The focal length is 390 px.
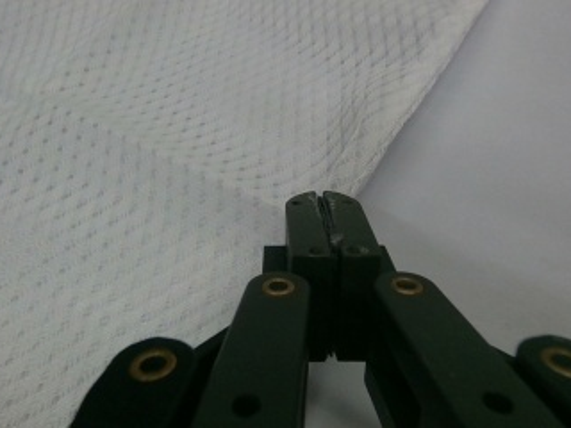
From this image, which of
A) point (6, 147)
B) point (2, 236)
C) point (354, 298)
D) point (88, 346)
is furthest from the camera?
point (6, 147)

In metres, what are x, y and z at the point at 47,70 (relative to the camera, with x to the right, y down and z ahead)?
(-0.110, -0.067, 0.182)

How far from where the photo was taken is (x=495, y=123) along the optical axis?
14.0cm

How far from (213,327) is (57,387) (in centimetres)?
4.0

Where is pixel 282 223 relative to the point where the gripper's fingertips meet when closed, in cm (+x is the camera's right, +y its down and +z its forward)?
(-1.3, -0.4, 0.3)

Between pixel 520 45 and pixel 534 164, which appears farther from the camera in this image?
pixel 520 45

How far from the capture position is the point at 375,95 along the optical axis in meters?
0.146

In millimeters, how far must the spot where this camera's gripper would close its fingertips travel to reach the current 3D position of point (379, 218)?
23

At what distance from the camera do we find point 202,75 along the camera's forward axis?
0.173 metres

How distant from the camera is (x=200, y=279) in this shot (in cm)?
10.9

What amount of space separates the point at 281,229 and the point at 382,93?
70 millimetres

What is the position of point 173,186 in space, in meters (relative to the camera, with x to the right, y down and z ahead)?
(-0.037, -0.009, 0.129)

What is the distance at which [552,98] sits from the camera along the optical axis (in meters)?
0.142

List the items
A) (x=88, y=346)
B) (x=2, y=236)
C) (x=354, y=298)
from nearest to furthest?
(x=354, y=298) < (x=88, y=346) < (x=2, y=236)

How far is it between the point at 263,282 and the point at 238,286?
0.035 meters

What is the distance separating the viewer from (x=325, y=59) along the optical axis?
6.69 inches

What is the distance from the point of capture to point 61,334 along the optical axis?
104mm

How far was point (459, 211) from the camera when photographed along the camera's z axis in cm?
12.4

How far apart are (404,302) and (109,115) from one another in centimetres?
14.6

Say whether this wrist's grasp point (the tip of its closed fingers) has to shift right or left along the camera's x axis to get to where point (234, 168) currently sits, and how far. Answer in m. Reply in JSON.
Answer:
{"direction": "left", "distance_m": 0.030}

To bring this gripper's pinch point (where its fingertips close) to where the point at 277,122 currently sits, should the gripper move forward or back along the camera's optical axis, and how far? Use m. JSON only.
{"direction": "forward", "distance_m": 0.039}

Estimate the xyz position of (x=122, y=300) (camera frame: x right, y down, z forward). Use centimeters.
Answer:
(-4.5, 2.4, 10.9)

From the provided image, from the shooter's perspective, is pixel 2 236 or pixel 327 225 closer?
pixel 327 225

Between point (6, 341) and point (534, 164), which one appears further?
point (534, 164)

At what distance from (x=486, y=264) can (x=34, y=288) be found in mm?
133

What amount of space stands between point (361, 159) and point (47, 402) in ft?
0.352

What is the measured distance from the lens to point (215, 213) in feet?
0.396
